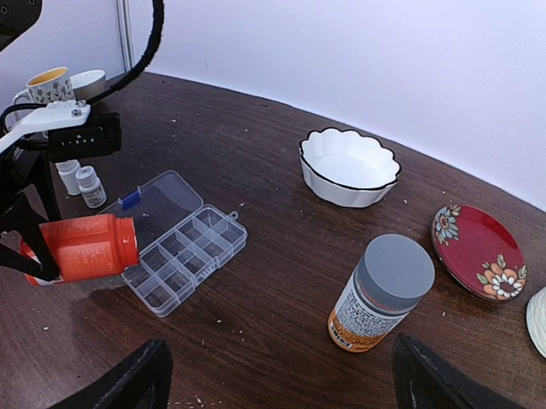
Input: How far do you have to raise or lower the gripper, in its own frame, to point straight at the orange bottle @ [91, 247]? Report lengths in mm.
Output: Down 22 millimeters.
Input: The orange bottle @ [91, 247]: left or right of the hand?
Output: Left.
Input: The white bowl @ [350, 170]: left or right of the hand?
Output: Right.
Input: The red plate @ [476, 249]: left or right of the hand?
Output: Right.
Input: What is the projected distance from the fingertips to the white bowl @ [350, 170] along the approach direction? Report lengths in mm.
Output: 333 millimeters.
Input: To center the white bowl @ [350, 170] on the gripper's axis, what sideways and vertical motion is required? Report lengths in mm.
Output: Right 103 millimeters, then down 35 millimeters.
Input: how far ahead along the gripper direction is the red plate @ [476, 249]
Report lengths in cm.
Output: 20.5 centimeters.
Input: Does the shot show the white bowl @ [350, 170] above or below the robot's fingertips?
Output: Above.
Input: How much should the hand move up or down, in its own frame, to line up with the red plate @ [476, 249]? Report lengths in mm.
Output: Down 97 millimeters.
